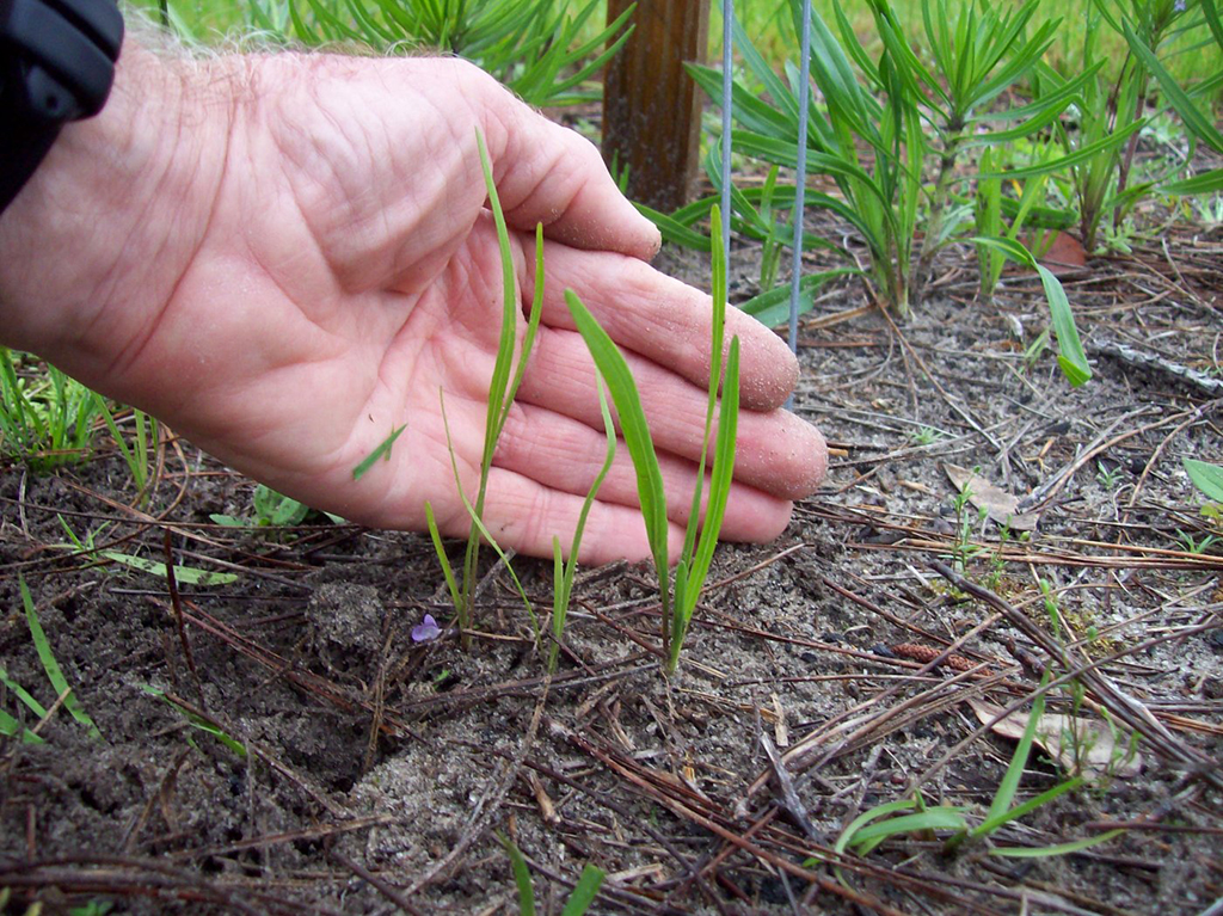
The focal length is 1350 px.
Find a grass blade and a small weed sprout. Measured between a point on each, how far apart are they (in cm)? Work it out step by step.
Grass blade: at (631, 437), depth ≈ 33.2 cm
Small weed sprout: at (495, 411), depth ≈ 35.6 cm
Gap in the image plane ≈ 3.6 cm
Depth gap = 35.6 - 33.2 = 2.4 cm
Total distance = √(gap in the image plane² + depth gap²) = √(3.6² + 2.4²) = 4.3 cm
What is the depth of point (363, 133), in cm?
36.8
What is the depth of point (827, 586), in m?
0.398
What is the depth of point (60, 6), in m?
0.320
